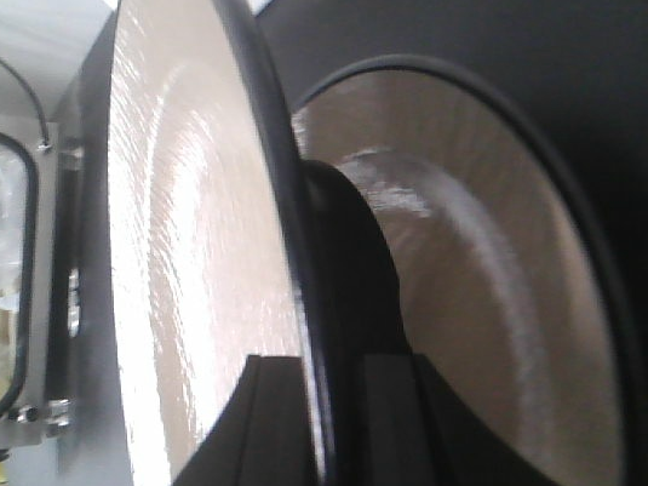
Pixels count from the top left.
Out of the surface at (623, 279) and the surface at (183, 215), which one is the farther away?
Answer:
The surface at (183, 215)
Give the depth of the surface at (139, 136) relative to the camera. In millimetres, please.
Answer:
230 mm
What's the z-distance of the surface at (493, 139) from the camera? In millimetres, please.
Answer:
229 mm
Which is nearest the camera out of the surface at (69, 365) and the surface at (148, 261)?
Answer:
The surface at (148, 261)
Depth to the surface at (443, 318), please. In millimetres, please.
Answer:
245 mm
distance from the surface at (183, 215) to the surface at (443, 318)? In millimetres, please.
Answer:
111 mm
